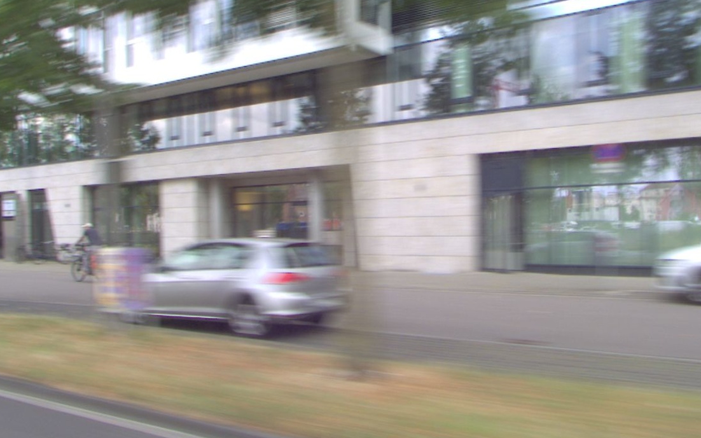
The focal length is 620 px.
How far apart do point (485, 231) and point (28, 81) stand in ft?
43.4

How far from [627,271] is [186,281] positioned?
12.3 meters

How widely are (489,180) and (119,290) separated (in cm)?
1293

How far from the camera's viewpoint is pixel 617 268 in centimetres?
1684

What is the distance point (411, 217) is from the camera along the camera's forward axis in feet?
66.9

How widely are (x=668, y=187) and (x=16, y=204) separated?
101 ft

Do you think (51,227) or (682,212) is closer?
(682,212)

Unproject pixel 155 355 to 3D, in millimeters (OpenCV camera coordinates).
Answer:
(-2272, 1536, 7361)

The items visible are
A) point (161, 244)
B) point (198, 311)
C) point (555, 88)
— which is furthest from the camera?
point (161, 244)

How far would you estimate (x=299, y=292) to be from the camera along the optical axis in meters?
9.08

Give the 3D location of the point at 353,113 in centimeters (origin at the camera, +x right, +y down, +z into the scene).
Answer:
(4, -96, 596)

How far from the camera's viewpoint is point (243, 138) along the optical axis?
82.7ft

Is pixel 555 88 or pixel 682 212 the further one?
pixel 682 212

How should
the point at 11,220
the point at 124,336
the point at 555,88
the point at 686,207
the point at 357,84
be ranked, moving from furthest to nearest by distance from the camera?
1. the point at 11,220
2. the point at 686,207
3. the point at 124,336
4. the point at 555,88
5. the point at 357,84

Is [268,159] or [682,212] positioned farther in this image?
[268,159]

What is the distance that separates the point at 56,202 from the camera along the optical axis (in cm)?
3245

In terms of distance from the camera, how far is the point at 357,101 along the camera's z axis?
5.99 m

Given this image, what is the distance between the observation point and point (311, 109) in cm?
2313

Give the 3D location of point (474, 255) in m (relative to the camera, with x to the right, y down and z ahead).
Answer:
(3.84, 1.08, 19.17)

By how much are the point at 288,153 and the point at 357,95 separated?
58.0 ft

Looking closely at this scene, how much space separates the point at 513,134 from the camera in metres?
18.5

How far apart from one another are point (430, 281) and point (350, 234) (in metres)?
11.4

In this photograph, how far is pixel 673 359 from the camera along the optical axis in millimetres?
7609
